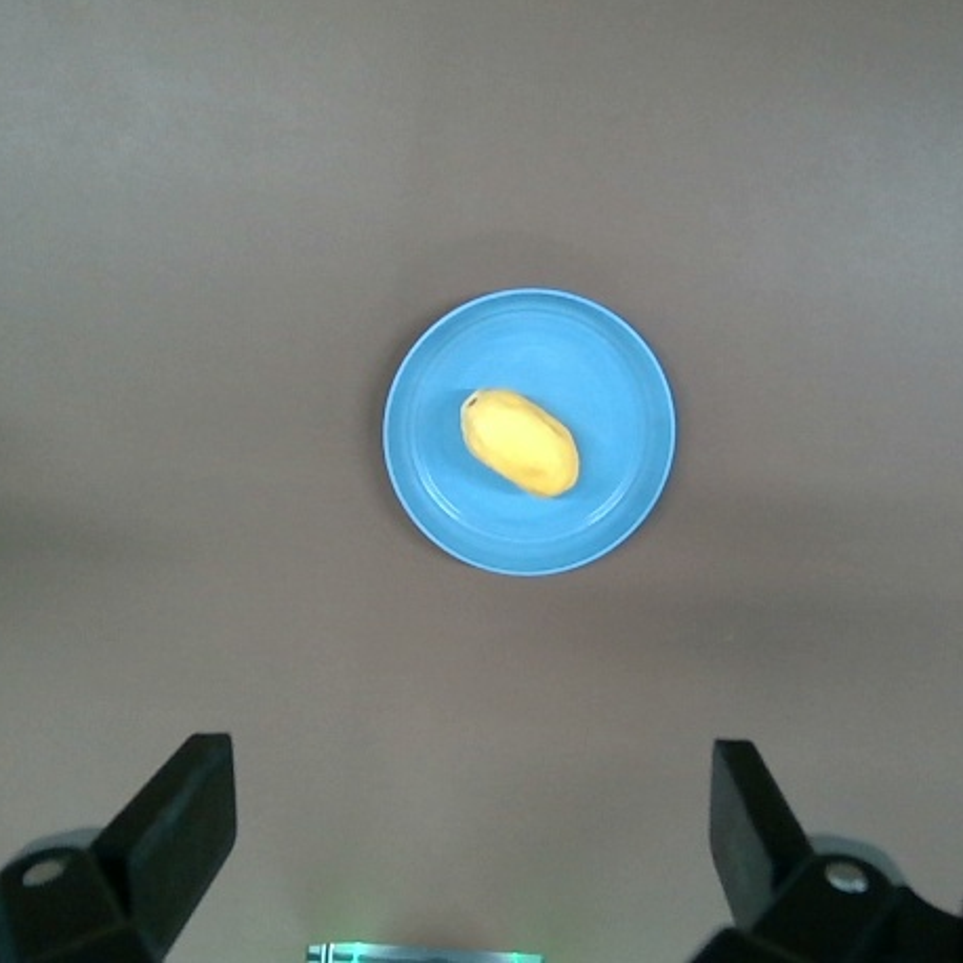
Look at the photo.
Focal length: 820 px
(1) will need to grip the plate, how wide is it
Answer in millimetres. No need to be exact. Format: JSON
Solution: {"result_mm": 200}
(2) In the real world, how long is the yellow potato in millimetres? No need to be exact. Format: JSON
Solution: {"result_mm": 89}
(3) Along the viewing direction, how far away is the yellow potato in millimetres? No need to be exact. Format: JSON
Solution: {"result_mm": 515}
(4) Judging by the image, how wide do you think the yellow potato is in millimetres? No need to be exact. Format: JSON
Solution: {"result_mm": 50}
